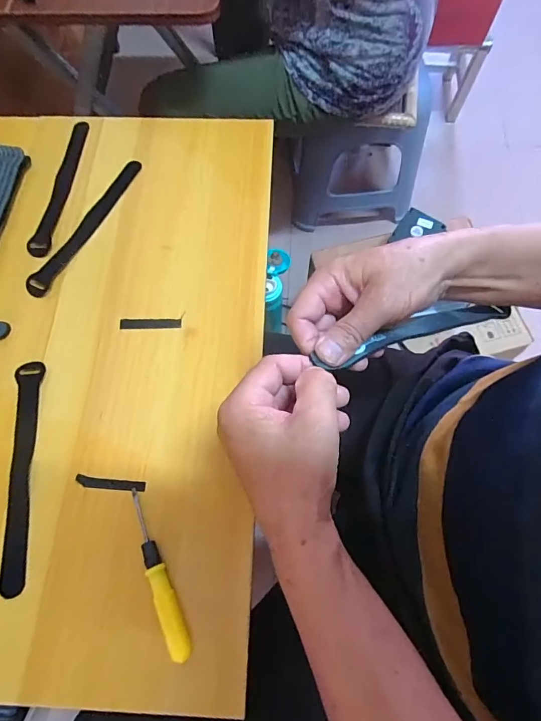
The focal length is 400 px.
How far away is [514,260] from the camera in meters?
0.30

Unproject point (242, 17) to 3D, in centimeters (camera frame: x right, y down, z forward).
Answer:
(-4.8, -58.4, 68.5)

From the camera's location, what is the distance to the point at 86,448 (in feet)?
1.19

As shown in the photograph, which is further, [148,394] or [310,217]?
[310,217]

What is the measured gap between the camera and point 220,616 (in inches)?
12.17

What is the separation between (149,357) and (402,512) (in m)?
0.29

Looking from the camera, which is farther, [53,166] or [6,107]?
[6,107]

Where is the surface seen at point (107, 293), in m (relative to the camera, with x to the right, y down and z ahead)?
(-0.168, -0.069, 0.415)

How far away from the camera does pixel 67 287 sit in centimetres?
41.7

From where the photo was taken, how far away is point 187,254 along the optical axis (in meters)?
0.43

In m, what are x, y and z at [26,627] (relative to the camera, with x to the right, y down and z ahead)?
(-0.183, 0.201, 0.303)

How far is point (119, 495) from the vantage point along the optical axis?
0.35 meters

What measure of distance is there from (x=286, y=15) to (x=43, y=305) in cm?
57.3

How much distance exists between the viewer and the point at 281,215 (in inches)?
40.26

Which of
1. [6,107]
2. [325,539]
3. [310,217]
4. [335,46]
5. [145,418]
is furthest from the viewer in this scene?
[310,217]

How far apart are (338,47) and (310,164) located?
13.10 inches

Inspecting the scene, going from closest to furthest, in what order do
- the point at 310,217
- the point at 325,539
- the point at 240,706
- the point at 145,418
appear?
1. the point at 325,539
2. the point at 240,706
3. the point at 145,418
4. the point at 310,217

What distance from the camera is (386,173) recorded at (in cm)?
116.2

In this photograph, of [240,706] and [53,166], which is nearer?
[240,706]

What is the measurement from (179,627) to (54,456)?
178 mm

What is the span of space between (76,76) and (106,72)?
0.05m

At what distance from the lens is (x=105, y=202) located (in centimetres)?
46.0

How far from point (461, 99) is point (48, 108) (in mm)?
1069
